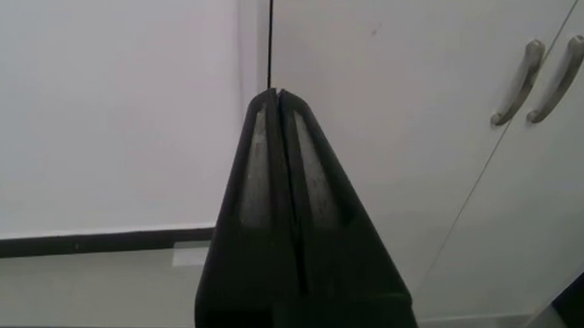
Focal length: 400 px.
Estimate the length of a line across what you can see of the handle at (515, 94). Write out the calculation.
Physical span ≈ 9.9 cm
Edges: (500, 126), (541, 43)
Apparent span = √((541 − 500)² + (126 − 43)²) = 93 px
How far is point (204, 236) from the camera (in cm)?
100.6
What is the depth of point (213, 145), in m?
0.844
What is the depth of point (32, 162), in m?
0.832
